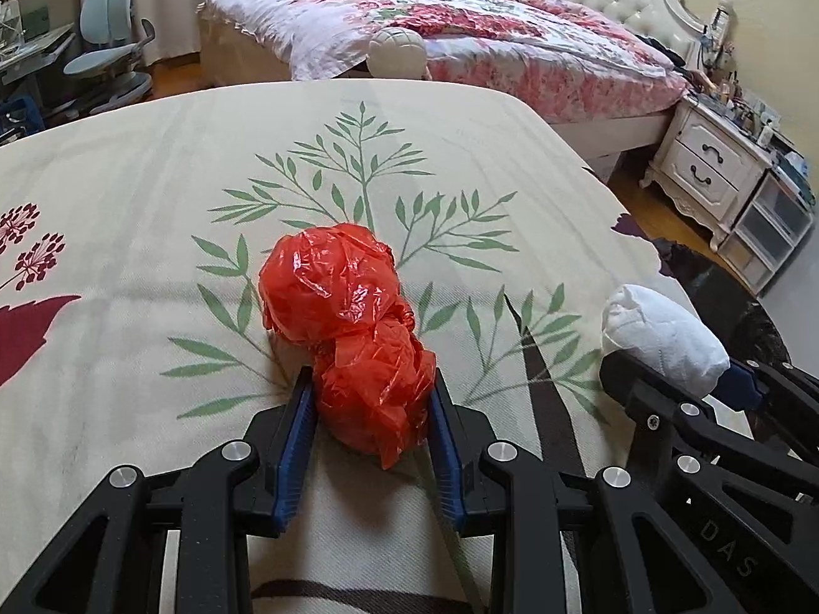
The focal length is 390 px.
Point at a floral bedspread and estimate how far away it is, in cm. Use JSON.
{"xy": [558, 55], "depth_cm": 73.3}
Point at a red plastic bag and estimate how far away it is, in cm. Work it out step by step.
Position in the image: (331, 297)
Opposite edges: (304, 231), (398, 456)
Size in pixels = √((398 − 304)² + (456 − 231)²) = 244 px
Physical size ≈ 6.7 cm
Depth = focal length × physical size / size in pixels = 390 × 6.7 / 244 = 10.7 cm
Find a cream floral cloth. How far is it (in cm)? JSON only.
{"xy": [67, 325], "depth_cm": 13.7}
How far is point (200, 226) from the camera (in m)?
0.18
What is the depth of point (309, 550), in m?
0.10
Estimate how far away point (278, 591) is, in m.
0.09
